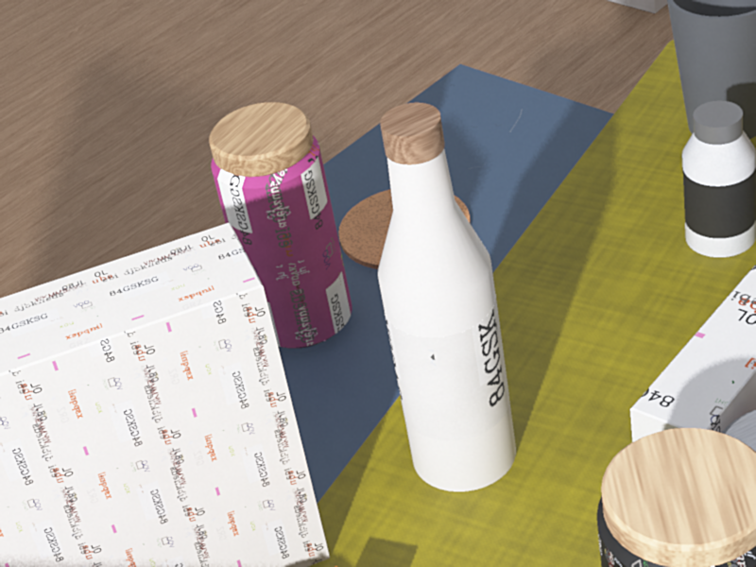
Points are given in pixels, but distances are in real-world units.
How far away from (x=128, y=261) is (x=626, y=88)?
1.880 m

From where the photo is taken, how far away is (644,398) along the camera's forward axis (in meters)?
0.896

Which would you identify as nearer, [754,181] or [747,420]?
[747,420]

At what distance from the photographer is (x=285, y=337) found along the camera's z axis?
1.028 m

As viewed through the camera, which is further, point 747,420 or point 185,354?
point 747,420

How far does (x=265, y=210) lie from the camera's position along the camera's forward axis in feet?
3.167

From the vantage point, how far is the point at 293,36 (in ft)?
9.454

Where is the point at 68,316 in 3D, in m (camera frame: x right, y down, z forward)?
(-0.148, 0.016, 0.779)

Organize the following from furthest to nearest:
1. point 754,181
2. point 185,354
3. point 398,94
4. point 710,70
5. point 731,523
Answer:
point 398,94
point 710,70
point 754,181
point 185,354
point 731,523

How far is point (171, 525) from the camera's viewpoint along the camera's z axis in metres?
0.840

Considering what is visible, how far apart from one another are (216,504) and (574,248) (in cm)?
34.6

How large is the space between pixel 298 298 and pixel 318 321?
2.5cm

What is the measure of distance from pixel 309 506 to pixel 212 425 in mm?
86

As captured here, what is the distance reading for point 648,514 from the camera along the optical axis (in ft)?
2.387

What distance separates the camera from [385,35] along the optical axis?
2836 millimetres

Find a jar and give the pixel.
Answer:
(283, 218)

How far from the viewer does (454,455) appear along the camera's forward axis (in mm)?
902

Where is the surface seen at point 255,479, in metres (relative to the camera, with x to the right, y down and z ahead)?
(-0.063, 0.101, 0.843)
